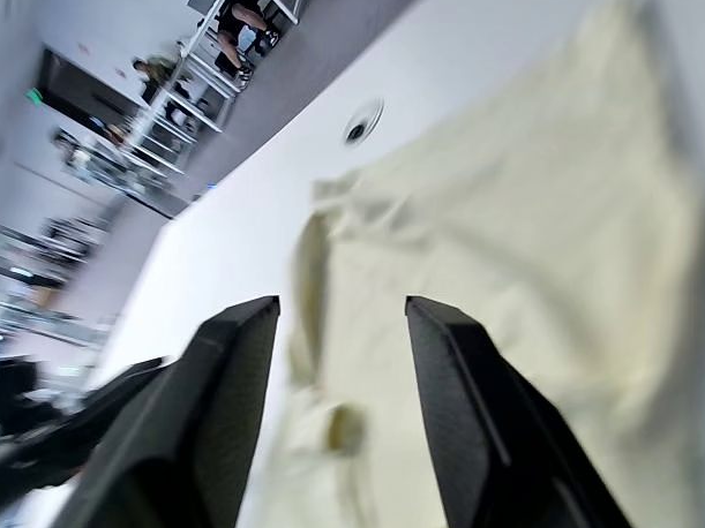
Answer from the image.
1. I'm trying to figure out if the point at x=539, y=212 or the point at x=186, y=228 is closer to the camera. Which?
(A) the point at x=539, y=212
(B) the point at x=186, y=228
(A)
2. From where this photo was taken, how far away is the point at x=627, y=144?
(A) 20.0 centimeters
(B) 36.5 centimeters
(A)
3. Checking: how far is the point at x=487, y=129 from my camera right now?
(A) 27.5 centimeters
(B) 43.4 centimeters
(A)
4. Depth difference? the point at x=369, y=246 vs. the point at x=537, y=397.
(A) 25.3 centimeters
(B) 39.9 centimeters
(A)
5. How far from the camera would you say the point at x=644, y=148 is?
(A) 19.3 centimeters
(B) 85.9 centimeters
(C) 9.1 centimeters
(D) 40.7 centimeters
(A)
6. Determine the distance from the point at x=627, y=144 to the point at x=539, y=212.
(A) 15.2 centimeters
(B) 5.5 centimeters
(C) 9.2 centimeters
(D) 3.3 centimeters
(B)
